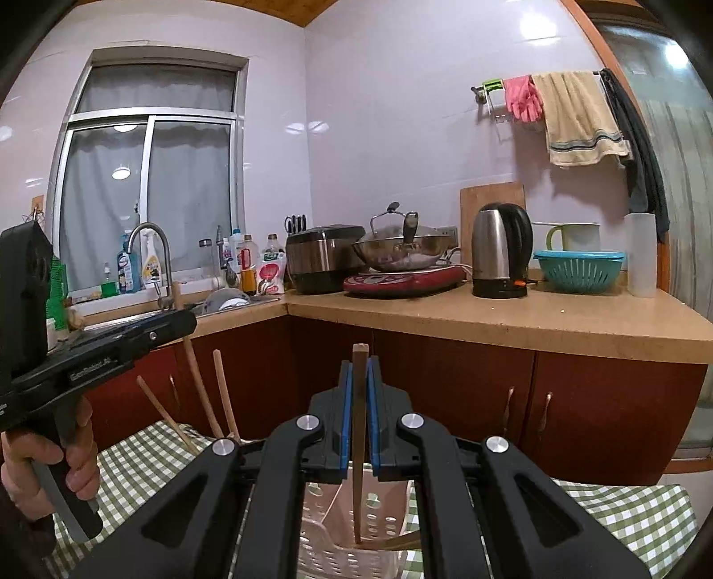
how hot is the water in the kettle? can't tell from a photo
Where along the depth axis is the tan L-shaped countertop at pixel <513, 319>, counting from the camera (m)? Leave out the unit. 0.419
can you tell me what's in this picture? a kitchen corner with a tan countertop holding cookware and a kettle, dark red cabinets below, and a gripper holding a thin wooden stick in front.
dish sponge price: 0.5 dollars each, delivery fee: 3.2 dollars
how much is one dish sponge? 0.5 dollars
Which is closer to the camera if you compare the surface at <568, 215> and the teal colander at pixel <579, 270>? teal colander at pixel <579, 270>
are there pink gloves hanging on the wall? yes, pink gloves are hanging from the rail.
